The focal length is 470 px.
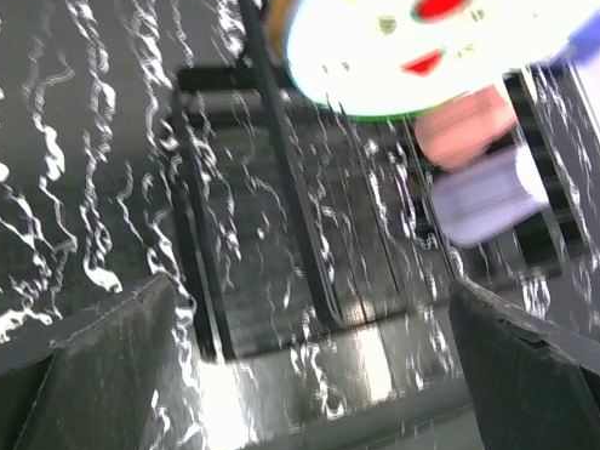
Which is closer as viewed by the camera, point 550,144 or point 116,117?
point 550,144

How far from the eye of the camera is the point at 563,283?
2.122 ft

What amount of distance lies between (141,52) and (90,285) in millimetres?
255

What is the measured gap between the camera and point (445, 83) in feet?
1.135

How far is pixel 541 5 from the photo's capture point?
28.4 centimetres

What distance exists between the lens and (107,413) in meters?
0.098

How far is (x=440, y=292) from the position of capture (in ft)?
1.855

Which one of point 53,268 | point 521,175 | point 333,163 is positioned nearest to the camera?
point 53,268

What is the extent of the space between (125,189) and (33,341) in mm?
398

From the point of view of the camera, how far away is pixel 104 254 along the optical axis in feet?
1.449

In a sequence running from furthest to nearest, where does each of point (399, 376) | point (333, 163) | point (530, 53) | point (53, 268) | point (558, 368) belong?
point (333, 163) > point (399, 376) > point (53, 268) > point (530, 53) > point (558, 368)

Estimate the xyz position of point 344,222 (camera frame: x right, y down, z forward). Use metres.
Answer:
(0.052, -0.003, 0.545)

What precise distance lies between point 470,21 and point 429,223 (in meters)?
0.328

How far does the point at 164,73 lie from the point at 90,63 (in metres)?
0.073

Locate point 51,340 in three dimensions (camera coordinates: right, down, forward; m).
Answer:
(-0.046, 0.021, 0.089)

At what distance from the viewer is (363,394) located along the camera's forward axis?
493 mm

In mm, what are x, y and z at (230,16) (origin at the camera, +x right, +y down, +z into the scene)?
(-84, -253, 570)

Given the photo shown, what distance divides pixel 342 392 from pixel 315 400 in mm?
31

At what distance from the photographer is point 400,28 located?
277 mm

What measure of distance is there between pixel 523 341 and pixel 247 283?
40.4 centimetres

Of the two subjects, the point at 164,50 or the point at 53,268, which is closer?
the point at 53,268

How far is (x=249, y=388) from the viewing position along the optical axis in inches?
17.86

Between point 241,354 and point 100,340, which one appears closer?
point 100,340
